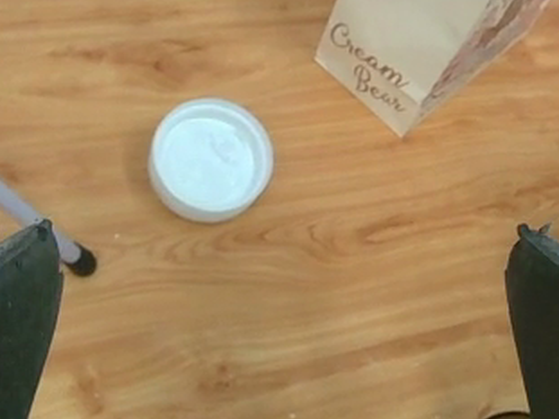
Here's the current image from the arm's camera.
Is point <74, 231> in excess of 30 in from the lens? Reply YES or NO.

NO

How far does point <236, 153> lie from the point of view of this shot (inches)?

around 23.6 in

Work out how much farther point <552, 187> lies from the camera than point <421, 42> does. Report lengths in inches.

around 3.9 in

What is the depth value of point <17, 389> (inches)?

around 5.0 in

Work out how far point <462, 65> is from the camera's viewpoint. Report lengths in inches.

around 24.9 in

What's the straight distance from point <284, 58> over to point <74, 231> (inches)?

around 9.8 in

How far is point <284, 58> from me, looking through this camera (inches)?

around 27.7 in

